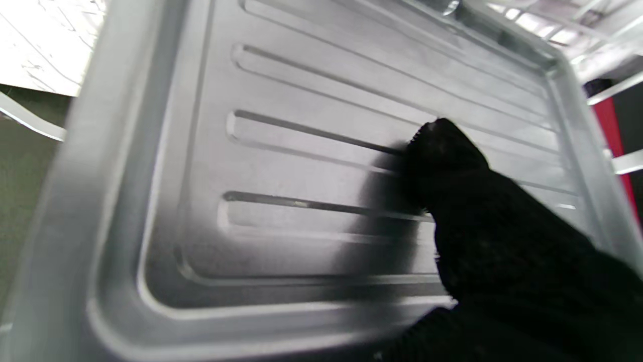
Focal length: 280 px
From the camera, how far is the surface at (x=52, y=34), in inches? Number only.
9.7
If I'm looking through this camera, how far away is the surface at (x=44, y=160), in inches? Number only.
15.0
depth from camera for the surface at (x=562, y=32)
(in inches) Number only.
7.3
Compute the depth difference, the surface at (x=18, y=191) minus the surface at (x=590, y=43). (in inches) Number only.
6.5
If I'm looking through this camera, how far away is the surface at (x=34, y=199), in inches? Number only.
14.5
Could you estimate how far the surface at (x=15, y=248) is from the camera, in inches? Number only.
13.7
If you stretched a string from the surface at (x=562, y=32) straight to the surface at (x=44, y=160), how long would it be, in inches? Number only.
23.2
